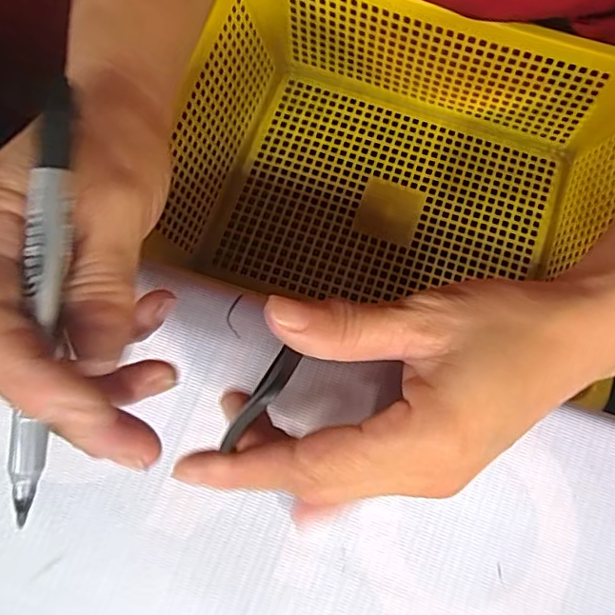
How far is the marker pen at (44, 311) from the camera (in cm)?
15.6
